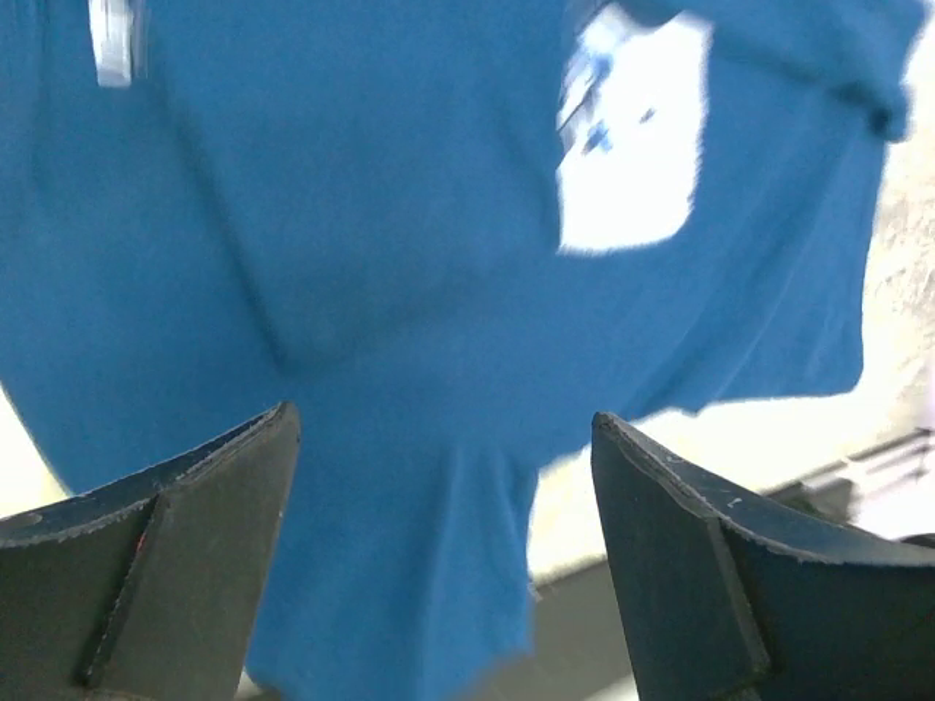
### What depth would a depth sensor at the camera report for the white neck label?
0.194 meters

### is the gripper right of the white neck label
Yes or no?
yes

